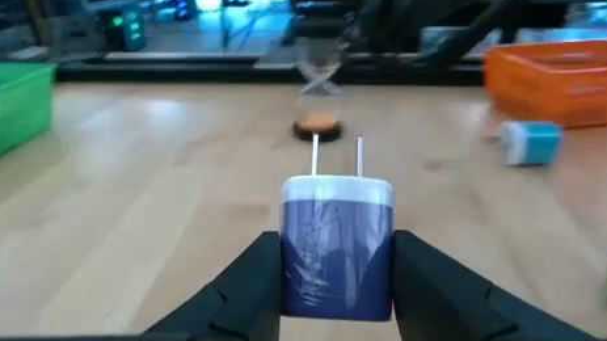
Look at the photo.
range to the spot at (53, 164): 34cm
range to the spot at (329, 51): 35cm
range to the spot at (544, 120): 38cm
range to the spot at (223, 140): 38cm
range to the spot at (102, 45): 398cm
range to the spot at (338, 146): 36cm
